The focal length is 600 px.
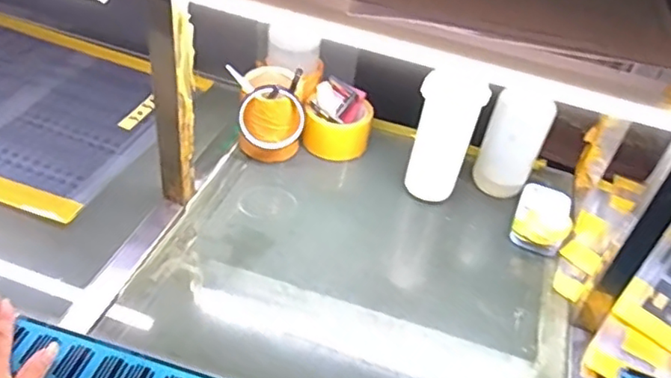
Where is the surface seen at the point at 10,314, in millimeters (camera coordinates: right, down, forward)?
(-309, 119, 566)

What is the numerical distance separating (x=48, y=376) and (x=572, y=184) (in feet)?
2.276

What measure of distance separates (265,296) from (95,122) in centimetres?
35.3

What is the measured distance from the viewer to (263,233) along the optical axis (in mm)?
730

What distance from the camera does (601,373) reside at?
62.6 centimetres

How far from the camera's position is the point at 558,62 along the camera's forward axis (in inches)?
21.02

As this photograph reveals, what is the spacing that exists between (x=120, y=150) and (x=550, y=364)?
0.578 metres

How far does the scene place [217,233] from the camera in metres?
0.710

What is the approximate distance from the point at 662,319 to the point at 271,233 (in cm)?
46.4

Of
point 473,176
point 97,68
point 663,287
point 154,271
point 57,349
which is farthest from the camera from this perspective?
point 97,68

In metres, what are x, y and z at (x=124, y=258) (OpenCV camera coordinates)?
(-0.230, 0.076, 0.652)

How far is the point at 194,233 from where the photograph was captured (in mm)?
702

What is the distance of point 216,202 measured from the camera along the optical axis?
2.438 ft

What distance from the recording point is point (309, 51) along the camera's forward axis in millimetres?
823

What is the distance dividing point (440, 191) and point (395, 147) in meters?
0.092

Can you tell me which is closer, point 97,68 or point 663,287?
point 663,287

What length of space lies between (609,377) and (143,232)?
0.531 m

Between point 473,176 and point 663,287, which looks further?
point 473,176

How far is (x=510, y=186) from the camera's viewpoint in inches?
31.49

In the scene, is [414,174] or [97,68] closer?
[414,174]

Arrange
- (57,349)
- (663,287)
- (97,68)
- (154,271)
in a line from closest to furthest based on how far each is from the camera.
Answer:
(57,349)
(154,271)
(663,287)
(97,68)

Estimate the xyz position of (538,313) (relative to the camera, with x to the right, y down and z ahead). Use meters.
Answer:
(0.231, 0.141, 0.680)

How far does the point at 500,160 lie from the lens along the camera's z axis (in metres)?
0.779
